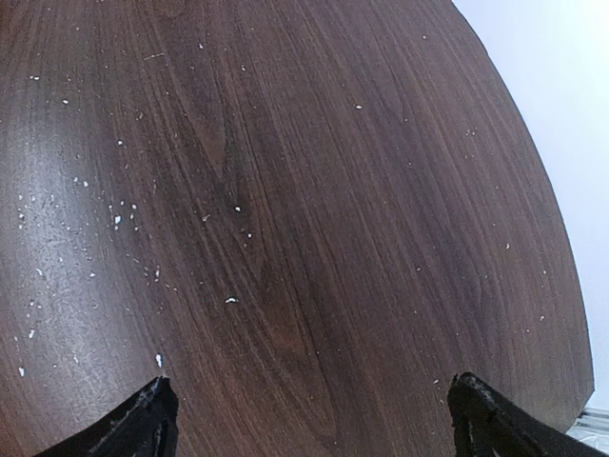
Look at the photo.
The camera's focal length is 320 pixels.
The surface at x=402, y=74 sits thirteen inches from the camera.
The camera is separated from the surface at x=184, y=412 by eight inches.
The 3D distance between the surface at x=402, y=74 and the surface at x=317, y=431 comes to fourteen inches.
